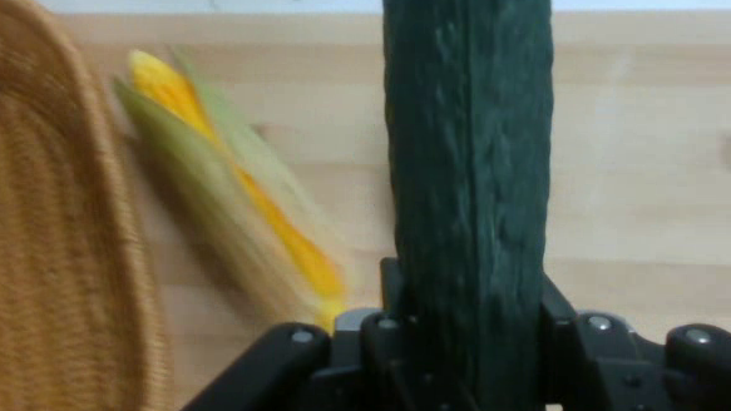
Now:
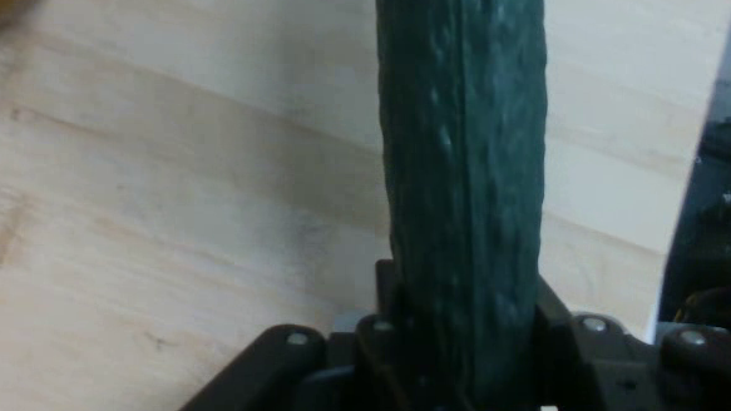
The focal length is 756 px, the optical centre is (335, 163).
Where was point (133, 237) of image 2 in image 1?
hidden
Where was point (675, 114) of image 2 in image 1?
out of view
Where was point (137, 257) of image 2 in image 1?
hidden
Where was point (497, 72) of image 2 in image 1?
moved
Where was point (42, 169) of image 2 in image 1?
hidden
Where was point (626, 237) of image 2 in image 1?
out of view
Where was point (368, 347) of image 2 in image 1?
on the gripper
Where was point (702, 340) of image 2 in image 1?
on the gripper
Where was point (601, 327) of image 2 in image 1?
on the gripper
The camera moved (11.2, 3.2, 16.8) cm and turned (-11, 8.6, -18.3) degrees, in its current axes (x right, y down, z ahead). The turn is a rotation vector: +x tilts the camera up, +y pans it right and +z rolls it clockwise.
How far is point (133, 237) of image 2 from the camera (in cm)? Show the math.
Same point in image 1: hidden, so can't triangulate
Estimated depth ≈ 23.3 cm
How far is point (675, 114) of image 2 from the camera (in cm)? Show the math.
Same point in image 1: out of view, so can't triangulate
Estimated depth ≈ 25.3 cm
